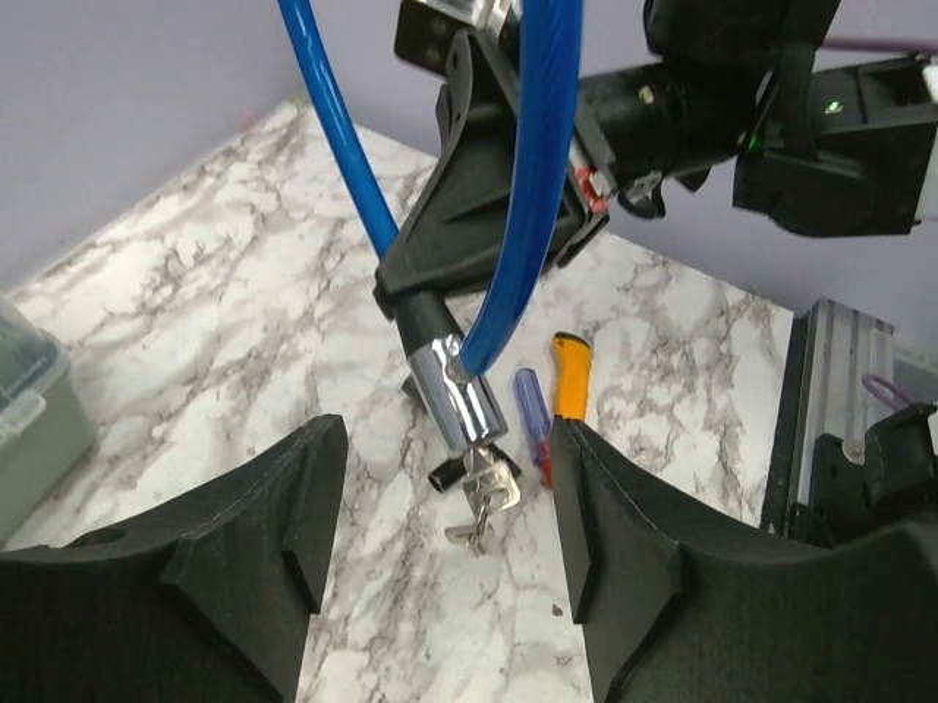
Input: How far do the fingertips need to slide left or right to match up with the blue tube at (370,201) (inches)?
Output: left: 1.3
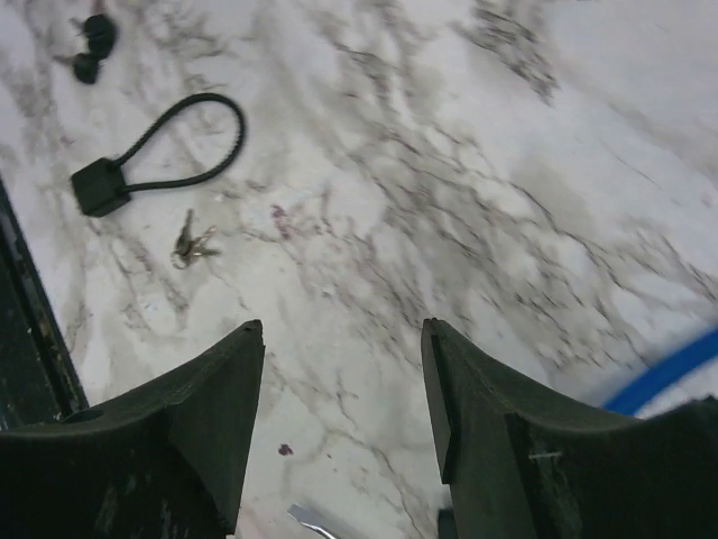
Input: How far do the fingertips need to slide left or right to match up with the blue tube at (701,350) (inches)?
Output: right: 6.4
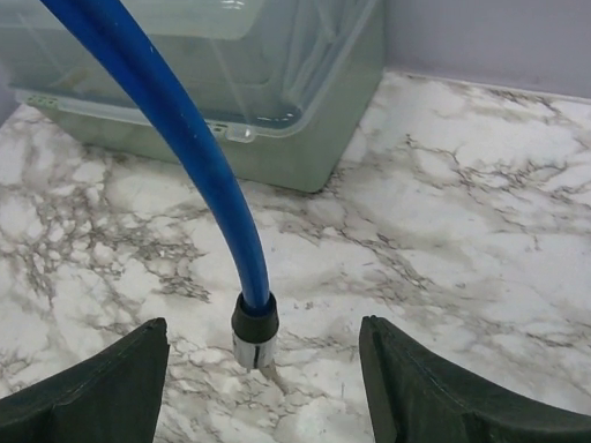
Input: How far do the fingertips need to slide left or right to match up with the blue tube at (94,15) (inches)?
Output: left: 1.1
